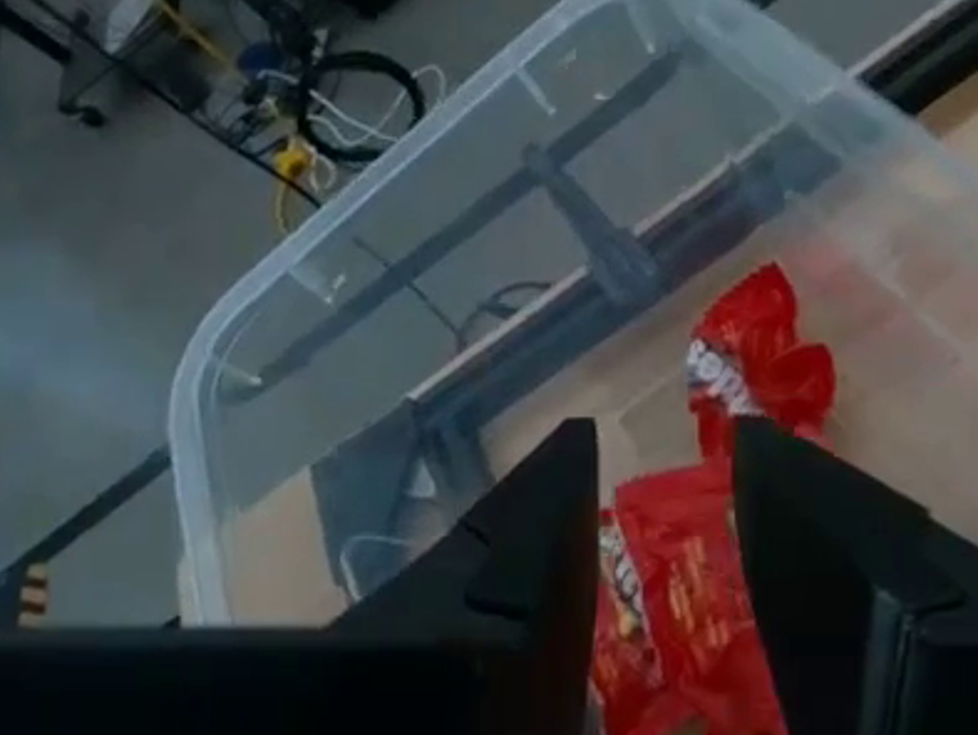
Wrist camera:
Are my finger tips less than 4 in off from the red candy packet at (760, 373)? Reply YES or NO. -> NO
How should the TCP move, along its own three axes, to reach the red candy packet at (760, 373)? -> right: 1.9 in, down: 2.1 in, forward: 5.7 in
